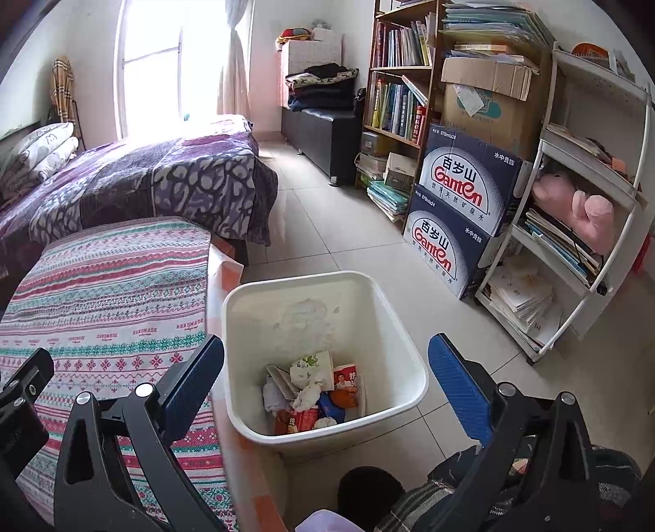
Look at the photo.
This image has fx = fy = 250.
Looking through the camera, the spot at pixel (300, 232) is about 37.5 in away.
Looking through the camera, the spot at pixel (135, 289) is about 12.3 in away.
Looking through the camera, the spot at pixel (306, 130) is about 59.1 in away.
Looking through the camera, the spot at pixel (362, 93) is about 40.1 in away.
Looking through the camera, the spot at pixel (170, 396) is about 2.4 in away.
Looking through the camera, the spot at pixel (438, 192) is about 29.5 in away.
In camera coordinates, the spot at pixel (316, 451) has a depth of 14.7 in.
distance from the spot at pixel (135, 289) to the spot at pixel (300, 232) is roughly 27.2 in
